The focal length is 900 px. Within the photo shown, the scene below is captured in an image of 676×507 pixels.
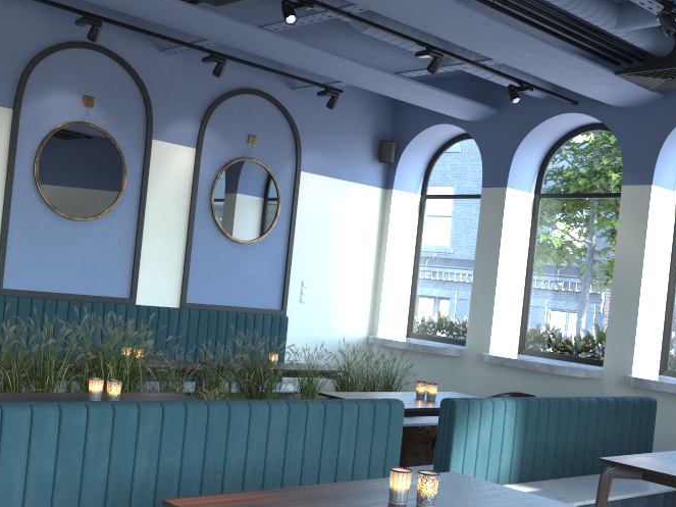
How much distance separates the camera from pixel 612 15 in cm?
655

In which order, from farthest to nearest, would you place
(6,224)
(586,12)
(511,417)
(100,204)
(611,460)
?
(100,204), (6,224), (586,12), (511,417), (611,460)

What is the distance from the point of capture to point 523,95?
9132mm

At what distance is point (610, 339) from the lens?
8.11 metres

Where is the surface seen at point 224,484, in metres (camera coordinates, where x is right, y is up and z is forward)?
(-0.49, -0.99, 3.86)

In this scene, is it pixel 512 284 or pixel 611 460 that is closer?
pixel 611 460

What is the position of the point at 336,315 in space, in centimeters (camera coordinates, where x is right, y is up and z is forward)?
(-1, -69, 1001)

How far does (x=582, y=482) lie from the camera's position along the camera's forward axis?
5.53 m

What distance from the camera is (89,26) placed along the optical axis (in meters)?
7.94

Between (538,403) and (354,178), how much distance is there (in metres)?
5.13

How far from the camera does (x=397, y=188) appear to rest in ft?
34.1

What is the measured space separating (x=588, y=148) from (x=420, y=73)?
2.02 m

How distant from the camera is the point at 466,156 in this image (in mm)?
10255

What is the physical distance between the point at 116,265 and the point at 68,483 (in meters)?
4.97

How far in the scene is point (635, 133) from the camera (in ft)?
26.7

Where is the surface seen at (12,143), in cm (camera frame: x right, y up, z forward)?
(-267, 90, 750)

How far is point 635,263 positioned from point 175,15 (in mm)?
4436

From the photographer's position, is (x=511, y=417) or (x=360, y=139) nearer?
(x=511, y=417)

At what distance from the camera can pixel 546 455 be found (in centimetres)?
545

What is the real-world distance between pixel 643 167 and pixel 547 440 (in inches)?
139

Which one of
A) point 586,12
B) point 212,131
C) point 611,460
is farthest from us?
point 212,131

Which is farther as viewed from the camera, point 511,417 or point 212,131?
point 212,131

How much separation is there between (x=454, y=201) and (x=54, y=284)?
460 centimetres
